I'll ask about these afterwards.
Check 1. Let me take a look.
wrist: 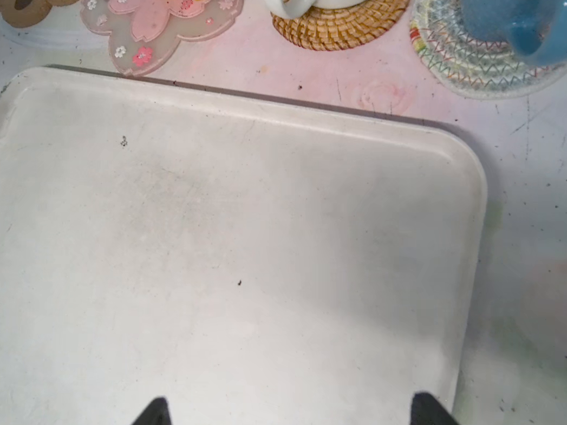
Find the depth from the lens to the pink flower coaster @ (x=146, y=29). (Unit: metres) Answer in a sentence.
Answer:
The depth of the pink flower coaster @ (x=146, y=29) is 0.306 m.
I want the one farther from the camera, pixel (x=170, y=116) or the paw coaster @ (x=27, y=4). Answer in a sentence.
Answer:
Of pixel (x=170, y=116) and the paw coaster @ (x=27, y=4), the more remote from the camera is the paw coaster @ (x=27, y=4).
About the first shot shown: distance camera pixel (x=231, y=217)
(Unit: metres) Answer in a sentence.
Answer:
Pixel (x=231, y=217) appears at a camera distance of 0.248 m.
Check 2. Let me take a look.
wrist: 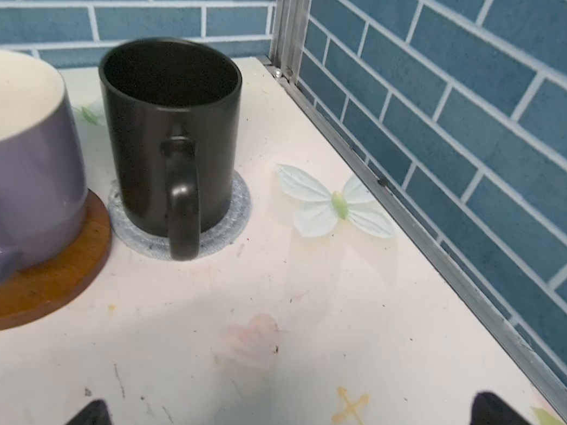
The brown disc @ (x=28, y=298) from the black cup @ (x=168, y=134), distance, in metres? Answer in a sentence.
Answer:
The vector from the brown disc @ (x=28, y=298) to the black cup @ (x=168, y=134) has a length of 0.118 m.
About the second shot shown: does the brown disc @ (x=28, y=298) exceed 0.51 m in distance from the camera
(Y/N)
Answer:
N.
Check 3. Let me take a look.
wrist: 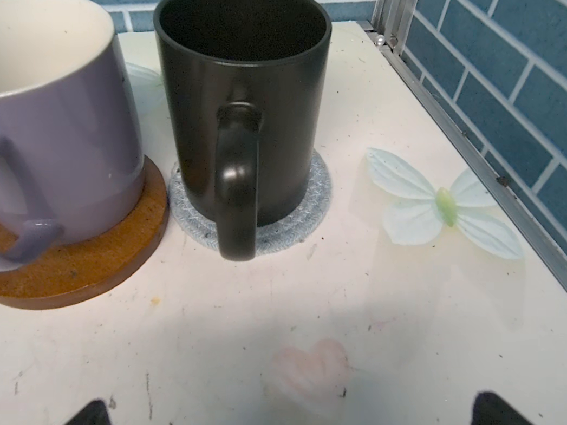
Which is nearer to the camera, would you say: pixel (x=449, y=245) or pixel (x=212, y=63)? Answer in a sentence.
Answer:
Of pixel (x=449, y=245) and pixel (x=212, y=63), the camera is closer to pixel (x=212, y=63).
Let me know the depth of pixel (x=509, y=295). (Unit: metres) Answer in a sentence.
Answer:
The range from the camera to pixel (x=509, y=295) is 0.208 m.
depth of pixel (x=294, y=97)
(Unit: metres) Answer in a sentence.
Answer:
Along the camera's viewing axis, pixel (x=294, y=97) is 0.160 m out.
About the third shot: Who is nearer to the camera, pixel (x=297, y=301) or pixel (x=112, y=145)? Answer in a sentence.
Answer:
Of pixel (x=112, y=145) and pixel (x=297, y=301), the one nearer the lens is pixel (x=112, y=145).
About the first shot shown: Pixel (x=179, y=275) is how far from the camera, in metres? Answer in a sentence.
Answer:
Pixel (x=179, y=275) appears at a camera distance of 0.247 m.
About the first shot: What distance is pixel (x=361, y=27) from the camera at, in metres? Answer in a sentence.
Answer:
The distance between the lens and pixel (x=361, y=27) is 0.255 m.
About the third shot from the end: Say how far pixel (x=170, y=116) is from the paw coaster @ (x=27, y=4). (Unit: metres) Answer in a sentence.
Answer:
The straight-line distance between pixel (x=170, y=116) and the paw coaster @ (x=27, y=4) is 0.207 m.
